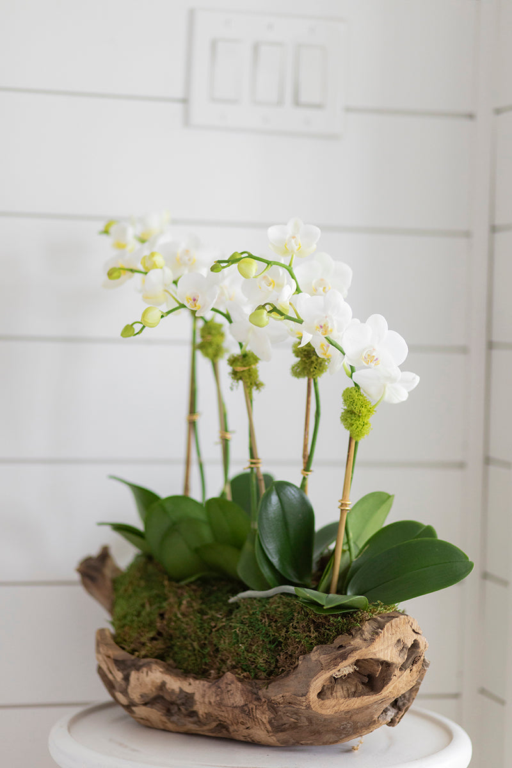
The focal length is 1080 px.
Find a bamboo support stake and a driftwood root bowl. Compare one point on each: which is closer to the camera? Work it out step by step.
Bamboo support stake: pixel (189, 418), depth ≈ 105.4 cm
Driftwood root bowl: pixel (281, 701), depth ≈ 85.4 cm
Comparison: 85.4 < 105.4
Answer: driftwood root bowl
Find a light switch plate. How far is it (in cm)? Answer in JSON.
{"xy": [268, 72], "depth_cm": 112.5}
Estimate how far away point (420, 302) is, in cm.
116.1
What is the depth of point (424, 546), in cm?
87.2
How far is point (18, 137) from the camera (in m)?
1.104
